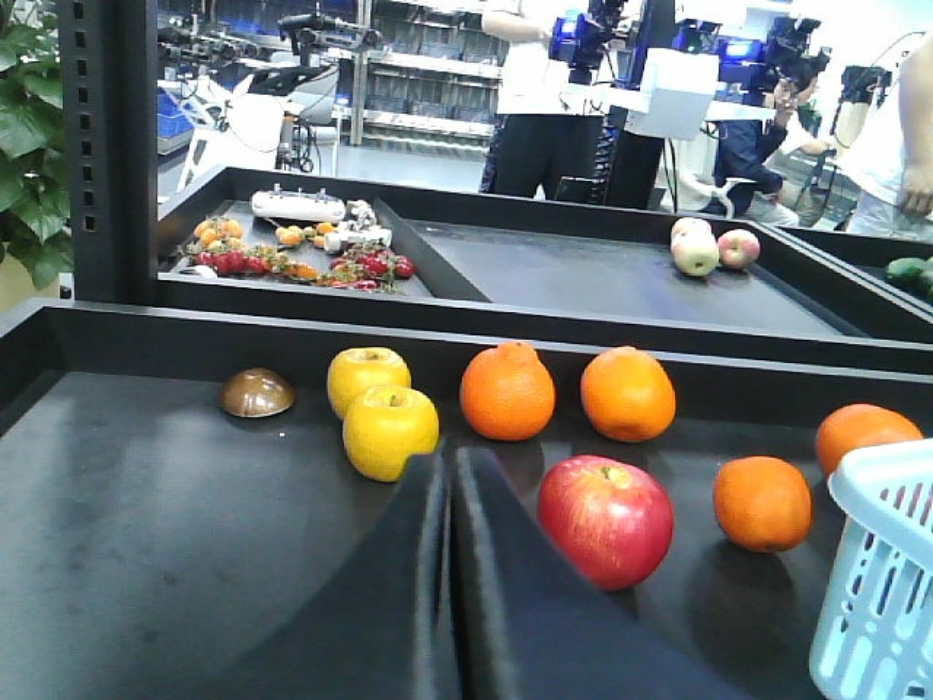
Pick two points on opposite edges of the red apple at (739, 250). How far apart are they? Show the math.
Real size ≈ 7.9 cm
Edges: (739, 229), (739, 269)
Size in the image = 269 − 229 = 40 px
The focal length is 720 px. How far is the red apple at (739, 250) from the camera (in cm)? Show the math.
Depth = focal length × real size ÷ size in the image = 720 × 7.9 ÷ 40 = 142.2 cm
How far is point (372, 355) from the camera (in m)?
0.701
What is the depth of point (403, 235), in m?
1.324
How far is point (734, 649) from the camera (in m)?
0.491
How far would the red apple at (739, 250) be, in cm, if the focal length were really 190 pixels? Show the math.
Depth = focal length × real size ÷ size in the image = 190 × 7.9 ÷ 40 = 37.5 cm
